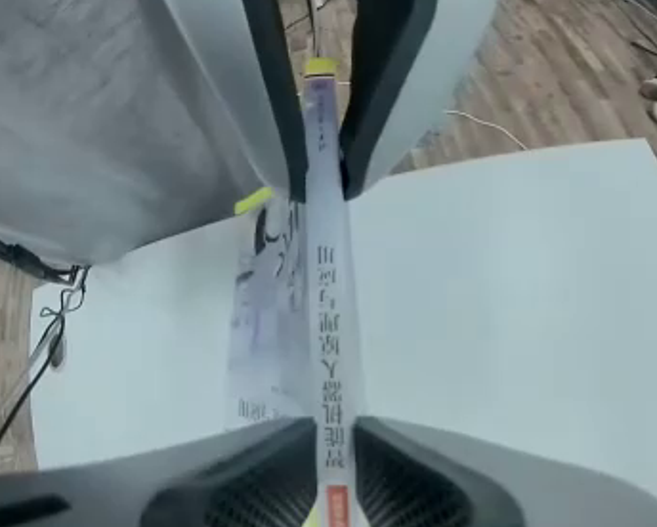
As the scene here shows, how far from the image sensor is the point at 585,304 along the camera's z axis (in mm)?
188

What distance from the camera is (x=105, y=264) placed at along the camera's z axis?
362 mm

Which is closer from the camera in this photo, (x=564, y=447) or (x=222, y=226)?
(x=564, y=447)

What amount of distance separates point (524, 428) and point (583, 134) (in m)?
1.419

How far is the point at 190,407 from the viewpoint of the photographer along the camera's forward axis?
0.254 meters

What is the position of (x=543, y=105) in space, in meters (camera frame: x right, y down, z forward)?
(0.959, -0.726, 1.023)

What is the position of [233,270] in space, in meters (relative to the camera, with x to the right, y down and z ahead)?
(-0.096, 0.006, 0.284)

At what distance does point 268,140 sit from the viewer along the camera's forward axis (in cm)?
10.0

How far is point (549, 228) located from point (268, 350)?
0.272 meters

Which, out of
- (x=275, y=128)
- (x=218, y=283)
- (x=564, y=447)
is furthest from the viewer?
(x=218, y=283)

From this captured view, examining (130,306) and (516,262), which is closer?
(516,262)

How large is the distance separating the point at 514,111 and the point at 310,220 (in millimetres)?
1403

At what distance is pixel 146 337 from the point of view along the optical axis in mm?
297

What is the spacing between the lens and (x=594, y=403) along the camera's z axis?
0.162 metres

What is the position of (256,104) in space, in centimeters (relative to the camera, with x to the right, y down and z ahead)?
(-2.5, -5.5, 9.1)

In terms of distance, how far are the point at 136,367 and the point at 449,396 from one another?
0.333 metres

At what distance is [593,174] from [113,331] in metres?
0.577

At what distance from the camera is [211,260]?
0.296m

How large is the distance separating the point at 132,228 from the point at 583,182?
1.685 ft

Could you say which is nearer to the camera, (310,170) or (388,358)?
(310,170)

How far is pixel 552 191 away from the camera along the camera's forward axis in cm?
22.4

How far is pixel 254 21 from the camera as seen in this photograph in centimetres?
7.6

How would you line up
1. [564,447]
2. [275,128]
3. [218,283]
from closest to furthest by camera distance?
[275,128]
[564,447]
[218,283]
